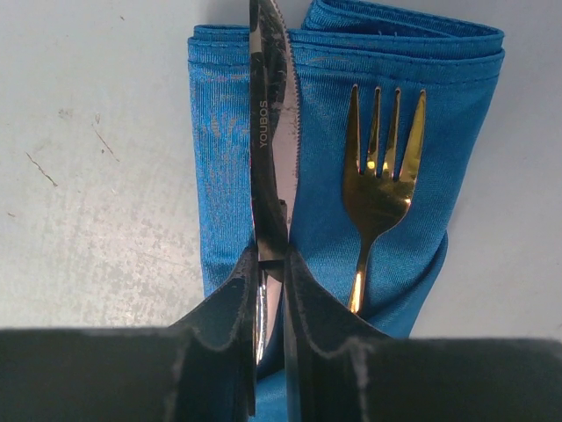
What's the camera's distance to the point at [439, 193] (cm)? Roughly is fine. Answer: I'd estimate 14 cm.
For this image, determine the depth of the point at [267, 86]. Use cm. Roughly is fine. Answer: The depth is 11 cm.
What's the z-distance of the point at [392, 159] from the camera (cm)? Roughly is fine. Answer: The depth is 13 cm.
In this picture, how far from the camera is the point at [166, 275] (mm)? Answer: The point at [166, 275] sits about 165 mm away.
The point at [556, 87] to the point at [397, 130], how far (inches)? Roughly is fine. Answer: I'd say 2 in.
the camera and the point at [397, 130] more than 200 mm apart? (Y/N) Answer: N
